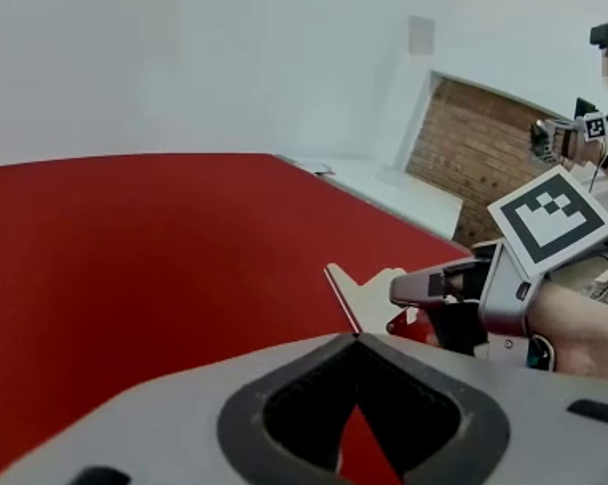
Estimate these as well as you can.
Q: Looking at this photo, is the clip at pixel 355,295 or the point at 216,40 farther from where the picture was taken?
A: The point at 216,40.
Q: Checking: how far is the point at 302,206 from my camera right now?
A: 20.6in.
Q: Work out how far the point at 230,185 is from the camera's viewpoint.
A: 20.1in.
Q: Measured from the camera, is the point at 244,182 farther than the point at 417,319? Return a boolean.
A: True
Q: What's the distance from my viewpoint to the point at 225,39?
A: 19.7in.
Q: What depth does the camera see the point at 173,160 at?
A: 21.5in.
